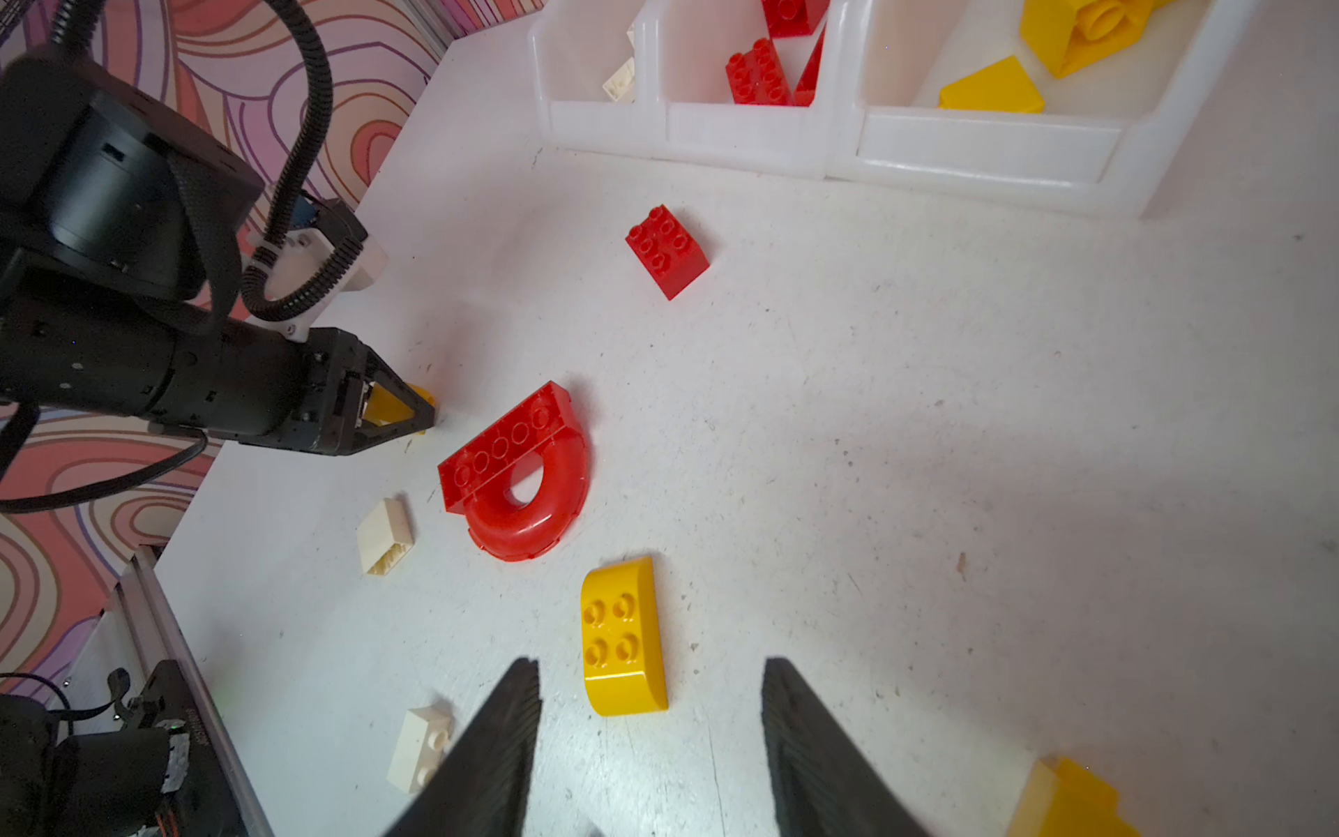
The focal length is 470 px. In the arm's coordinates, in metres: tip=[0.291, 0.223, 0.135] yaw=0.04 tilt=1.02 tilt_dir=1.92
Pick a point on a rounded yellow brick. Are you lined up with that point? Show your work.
Rounded yellow brick: at (623, 623)
Going straight down, the gripper lands at: (781, 683)
Error right in the image: about -0.066 m
Error up in the image: about 0.023 m
Image right, in the arm's axes = (cos(yaw), sin(yaw)) = (cos(0.04), sin(0.04)) = (0.999, 0.040)
Image up, in the arm's axes = (-sin(yaw), cos(yaw)) = (-0.040, 0.999)
Move = error right * image right + error up * image up = -0.066 * (0.999, 0.040) + 0.023 * (-0.040, 0.999) = (-0.067, 0.020) m
Goal = tip + move = (0.291, 0.223) + (-0.067, 0.020) = (0.224, 0.243) m
Distance to move = sqrt((-0.067)^2 + 0.020^2) = 0.070 m
Lined up (within 0.02 m)? 0.070 >= 0.02, so no
